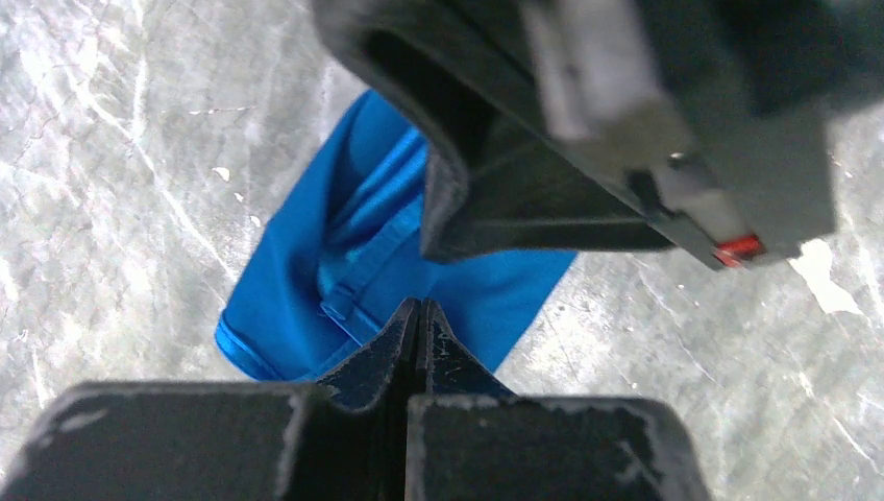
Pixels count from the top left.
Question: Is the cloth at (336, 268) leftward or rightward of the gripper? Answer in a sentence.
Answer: Relative to my fingers, the cloth at (336, 268) is on my left.

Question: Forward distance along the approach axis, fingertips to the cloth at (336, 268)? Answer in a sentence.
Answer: Projected onto the approach axis, the distance from the fingertips to the cloth at (336, 268) comes to 0.012m.

